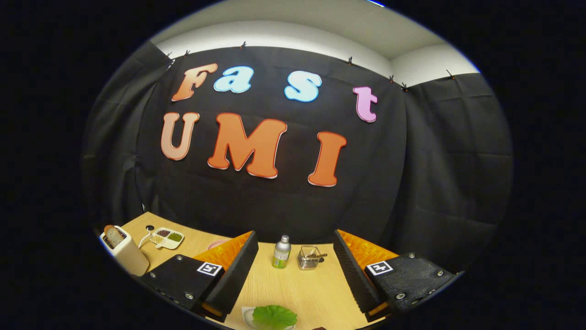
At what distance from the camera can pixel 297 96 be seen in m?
0.693

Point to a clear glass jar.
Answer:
[310,257]

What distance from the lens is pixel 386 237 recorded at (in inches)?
31.08

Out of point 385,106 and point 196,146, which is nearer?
point 196,146

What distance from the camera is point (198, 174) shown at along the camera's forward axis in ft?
2.180

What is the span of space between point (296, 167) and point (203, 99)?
0.681 m

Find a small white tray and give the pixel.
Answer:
(247, 316)

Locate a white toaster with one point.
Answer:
(124, 251)

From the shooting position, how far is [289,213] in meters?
0.734

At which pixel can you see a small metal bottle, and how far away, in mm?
(281, 251), 449 mm

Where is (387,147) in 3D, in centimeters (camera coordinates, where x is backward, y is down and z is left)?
(-78.3, -16.1, -54.7)

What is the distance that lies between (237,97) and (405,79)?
1.509 m

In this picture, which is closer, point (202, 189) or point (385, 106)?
point (202, 189)

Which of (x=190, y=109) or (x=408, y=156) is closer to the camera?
(x=190, y=109)

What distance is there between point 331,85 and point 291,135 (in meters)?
0.433

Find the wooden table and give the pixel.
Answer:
(301,286)

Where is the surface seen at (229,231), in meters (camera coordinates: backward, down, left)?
(-0.706, 0.380, 0.377)

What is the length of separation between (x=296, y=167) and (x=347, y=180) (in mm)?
281

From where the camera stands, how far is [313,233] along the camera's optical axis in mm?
761

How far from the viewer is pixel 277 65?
26.03 inches

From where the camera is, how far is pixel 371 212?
2.599 ft

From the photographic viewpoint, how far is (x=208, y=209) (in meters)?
0.685
